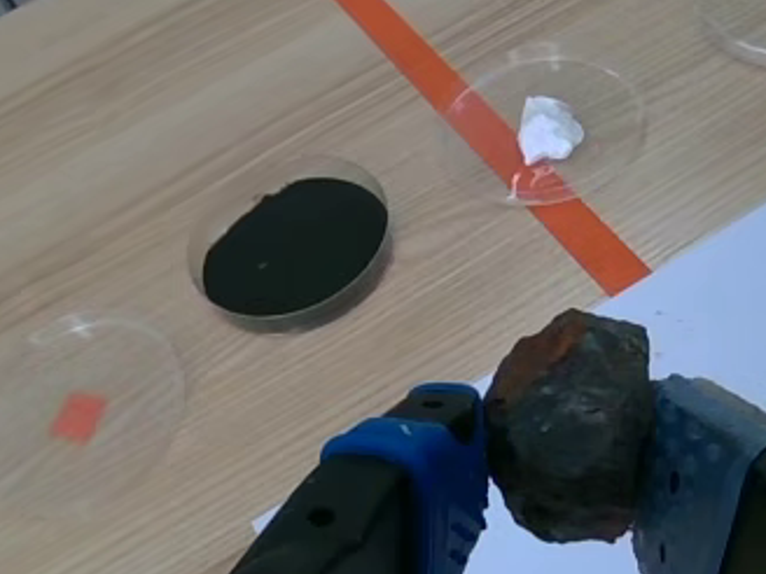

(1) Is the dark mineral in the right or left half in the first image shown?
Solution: right
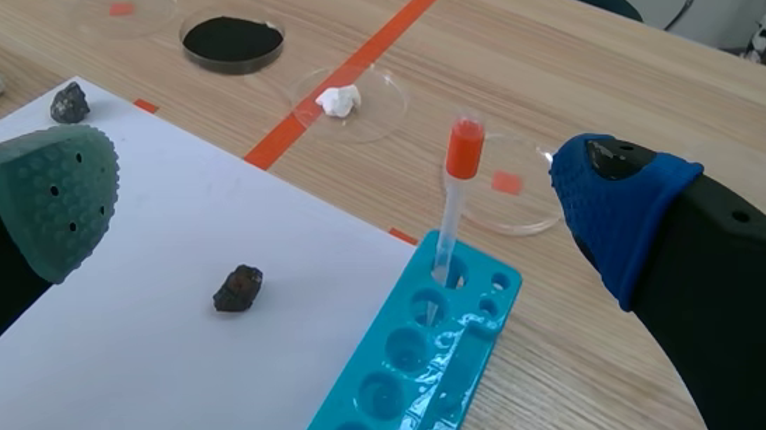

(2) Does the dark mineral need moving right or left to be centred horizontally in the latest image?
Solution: right
